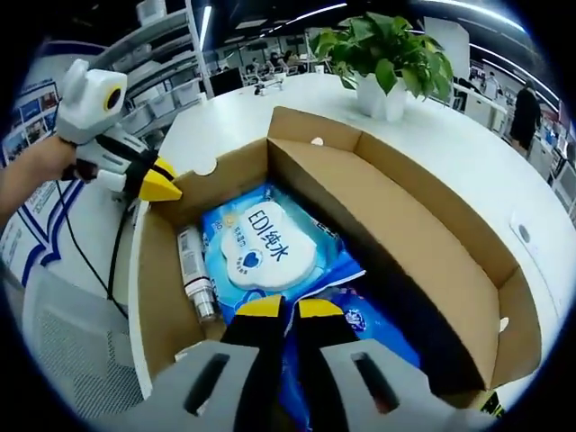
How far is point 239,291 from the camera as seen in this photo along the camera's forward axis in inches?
5.35

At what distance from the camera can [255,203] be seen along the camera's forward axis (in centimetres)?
21.1

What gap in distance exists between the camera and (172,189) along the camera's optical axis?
6.56 inches

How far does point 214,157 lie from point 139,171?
0.891ft

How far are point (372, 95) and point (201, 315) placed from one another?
544mm

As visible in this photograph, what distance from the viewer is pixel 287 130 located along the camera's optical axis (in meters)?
0.209

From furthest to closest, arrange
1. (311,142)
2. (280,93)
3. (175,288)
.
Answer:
(280,93) → (311,142) → (175,288)

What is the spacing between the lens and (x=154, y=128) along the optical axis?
1.504 meters

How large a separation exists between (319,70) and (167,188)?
1.500 meters

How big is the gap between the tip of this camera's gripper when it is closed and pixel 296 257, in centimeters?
2.4

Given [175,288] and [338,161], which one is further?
[338,161]

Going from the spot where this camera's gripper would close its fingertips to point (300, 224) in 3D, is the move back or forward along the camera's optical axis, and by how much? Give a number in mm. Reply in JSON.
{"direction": "forward", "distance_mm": 31}

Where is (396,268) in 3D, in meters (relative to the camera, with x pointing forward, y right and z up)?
(0.086, 0.057, -0.030)

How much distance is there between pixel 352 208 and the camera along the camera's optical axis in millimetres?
115

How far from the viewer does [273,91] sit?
2.745 ft

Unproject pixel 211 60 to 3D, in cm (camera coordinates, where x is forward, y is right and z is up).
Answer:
(439.6, -257.9, 506.0)

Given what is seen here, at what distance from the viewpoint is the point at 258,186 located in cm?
23.1

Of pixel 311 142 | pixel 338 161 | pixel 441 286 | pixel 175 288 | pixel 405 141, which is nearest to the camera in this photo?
pixel 441 286

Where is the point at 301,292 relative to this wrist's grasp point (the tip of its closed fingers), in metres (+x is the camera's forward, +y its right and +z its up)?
(-0.018, -0.003, 0.006)

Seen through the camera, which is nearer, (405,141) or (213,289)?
(213,289)

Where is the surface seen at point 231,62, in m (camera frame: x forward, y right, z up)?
(4.606, -1.879, 4.969)

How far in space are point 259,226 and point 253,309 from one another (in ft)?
0.297

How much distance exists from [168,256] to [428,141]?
0.514m

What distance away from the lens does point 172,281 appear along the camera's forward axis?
0.144 m

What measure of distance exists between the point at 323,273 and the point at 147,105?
234.8 cm

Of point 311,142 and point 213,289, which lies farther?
point 311,142

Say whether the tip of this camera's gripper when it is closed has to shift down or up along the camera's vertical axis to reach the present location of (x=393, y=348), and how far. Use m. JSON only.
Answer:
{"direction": "down", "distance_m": 0.025}
